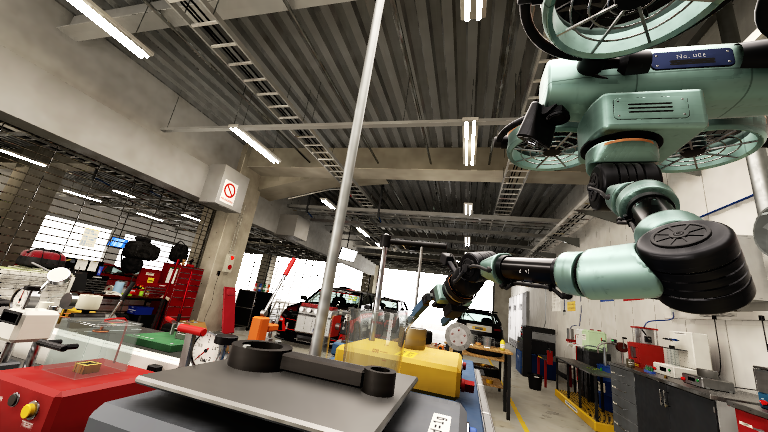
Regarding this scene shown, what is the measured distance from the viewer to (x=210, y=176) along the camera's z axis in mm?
6611

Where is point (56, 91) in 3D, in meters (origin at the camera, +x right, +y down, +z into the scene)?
(-4.533, -1.723, 4.203)

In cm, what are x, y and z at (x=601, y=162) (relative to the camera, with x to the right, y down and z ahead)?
(42.5, -10.5, 59.3)

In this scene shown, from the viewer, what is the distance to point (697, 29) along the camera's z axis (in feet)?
11.239

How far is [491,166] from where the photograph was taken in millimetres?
6240

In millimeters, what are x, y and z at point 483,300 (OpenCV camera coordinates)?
(8885, 7545, 27114)

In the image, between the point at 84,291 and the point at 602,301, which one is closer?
the point at 84,291

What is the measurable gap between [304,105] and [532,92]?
4.095 meters

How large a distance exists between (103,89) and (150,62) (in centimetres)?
86.9

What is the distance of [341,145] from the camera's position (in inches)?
284.07

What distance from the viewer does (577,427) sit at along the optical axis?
394.8cm

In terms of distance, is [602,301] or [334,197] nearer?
[602,301]

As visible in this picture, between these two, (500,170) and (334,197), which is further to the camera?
(334,197)

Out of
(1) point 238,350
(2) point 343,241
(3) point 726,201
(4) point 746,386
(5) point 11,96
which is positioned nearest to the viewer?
(1) point 238,350

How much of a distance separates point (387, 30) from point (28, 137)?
9.298 metres

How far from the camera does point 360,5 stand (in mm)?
3798

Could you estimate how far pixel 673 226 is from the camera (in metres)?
0.349

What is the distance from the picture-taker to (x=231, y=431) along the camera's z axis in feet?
0.715

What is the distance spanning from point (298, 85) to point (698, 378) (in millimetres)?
6227

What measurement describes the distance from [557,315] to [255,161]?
9249mm

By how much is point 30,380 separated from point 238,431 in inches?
26.37

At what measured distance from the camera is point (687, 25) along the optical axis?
18.73 inches

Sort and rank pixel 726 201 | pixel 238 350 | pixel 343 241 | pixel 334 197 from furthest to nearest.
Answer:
1. pixel 343 241
2. pixel 334 197
3. pixel 726 201
4. pixel 238 350
